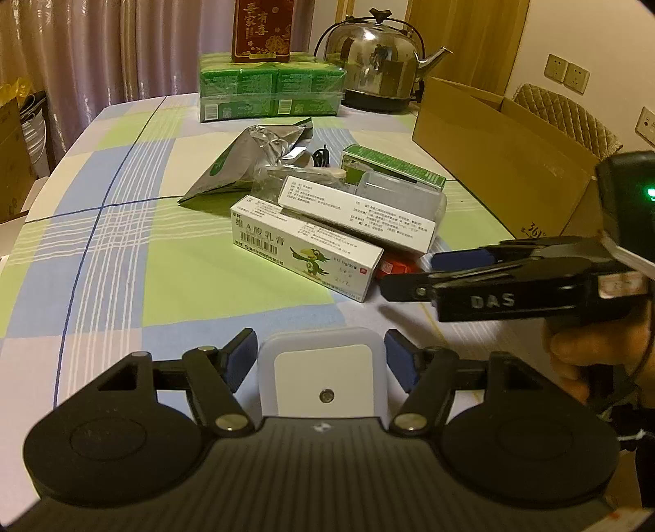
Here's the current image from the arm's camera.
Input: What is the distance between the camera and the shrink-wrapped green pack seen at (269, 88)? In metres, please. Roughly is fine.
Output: The shrink-wrapped green pack seen at (269, 88) sits about 0.45 metres away.
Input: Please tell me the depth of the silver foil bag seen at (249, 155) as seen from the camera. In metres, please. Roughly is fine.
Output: Around 0.30 metres.
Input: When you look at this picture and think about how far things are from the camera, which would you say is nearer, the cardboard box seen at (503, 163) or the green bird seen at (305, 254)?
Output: It's the green bird.
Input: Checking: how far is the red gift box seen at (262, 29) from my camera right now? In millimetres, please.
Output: About 415 millimetres from the camera.
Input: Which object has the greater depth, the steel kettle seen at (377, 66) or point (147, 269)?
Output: The steel kettle seen at (377, 66), by depth.
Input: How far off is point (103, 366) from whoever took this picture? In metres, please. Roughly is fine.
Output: That's 0.16 metres.
